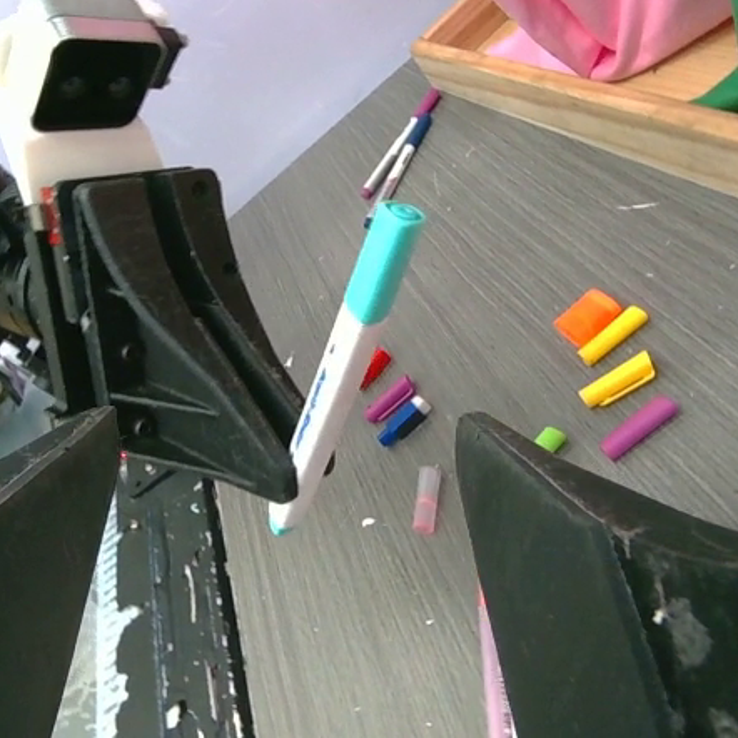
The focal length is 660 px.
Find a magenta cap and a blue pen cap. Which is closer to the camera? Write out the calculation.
Magenta cap: at (662, 408), depth ≈ 33.1 cm
Blue pen cap: at (394, 229), depth ≈ 15.2 cm
Depths: 15.2 < 33.1
Closer to the camera: blue pen cap
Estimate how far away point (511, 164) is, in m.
0.531
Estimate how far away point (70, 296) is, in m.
0.230
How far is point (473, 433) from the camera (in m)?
0.130
